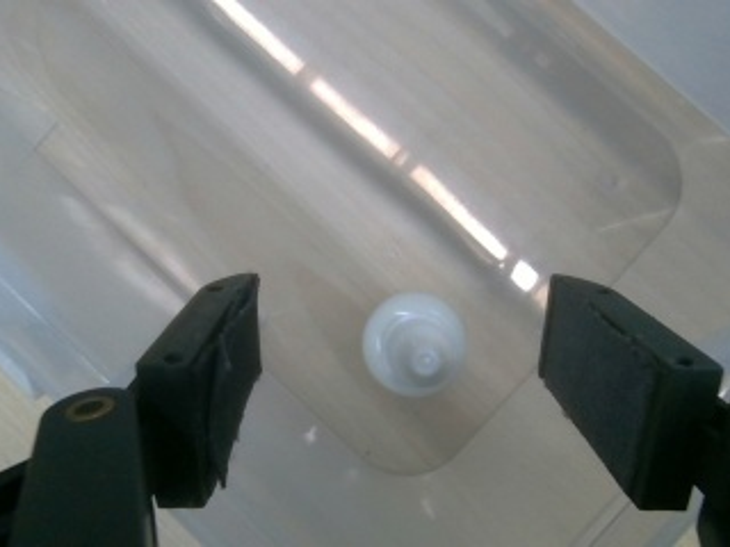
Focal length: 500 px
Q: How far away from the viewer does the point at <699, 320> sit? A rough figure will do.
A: I'd say 20 centimetres.
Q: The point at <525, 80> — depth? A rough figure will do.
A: Somewhere near 20 centimetres.
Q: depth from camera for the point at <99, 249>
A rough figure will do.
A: I'd say 20 centimetres.
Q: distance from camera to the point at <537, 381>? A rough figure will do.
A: About 20 centimetres from the camera.
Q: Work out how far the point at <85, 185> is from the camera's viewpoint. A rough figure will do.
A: That's 21 centimetres.
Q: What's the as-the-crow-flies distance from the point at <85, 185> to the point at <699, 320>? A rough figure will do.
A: Straight line: 26 centimetres.
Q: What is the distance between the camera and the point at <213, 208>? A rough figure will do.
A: About 20 centimetres.
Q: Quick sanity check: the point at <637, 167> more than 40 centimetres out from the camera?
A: No
